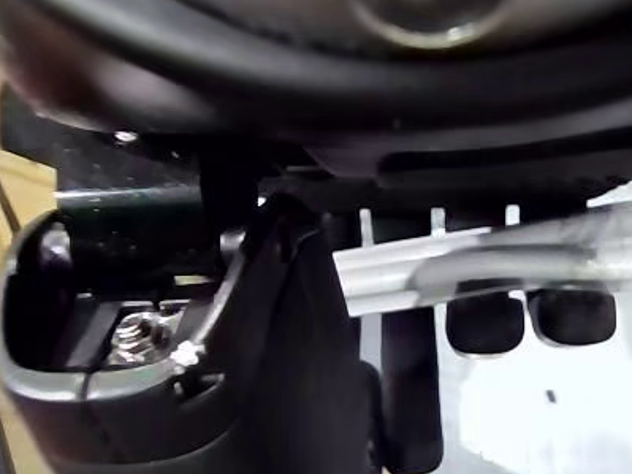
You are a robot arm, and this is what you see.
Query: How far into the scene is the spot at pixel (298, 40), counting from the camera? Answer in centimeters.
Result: The spot at pixel (298, 40) sits about 5 centimeters away.
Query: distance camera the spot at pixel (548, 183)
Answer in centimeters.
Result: It's about 7 centimeters away.
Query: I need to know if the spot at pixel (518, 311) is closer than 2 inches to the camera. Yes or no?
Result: no
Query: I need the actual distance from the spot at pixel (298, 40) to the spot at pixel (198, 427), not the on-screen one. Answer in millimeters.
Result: Straight line: 39 millimeters.
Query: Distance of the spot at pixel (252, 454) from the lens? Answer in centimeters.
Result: Close to 5 centimeters.
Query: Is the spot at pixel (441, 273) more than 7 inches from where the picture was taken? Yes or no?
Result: no
